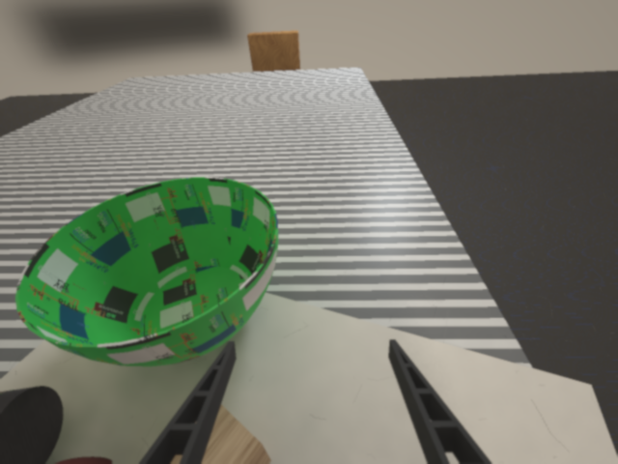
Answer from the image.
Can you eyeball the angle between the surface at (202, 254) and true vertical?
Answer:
Roughly 34°.
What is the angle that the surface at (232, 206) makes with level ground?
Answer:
Roughly 74°.
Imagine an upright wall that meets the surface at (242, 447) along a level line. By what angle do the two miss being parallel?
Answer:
Roughly 90°.
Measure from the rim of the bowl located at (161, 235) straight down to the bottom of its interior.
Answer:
Roughly 9.0 cm.
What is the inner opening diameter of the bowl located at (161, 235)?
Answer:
Roughly 17.5 cm.
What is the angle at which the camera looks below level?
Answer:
Roughly 40°.
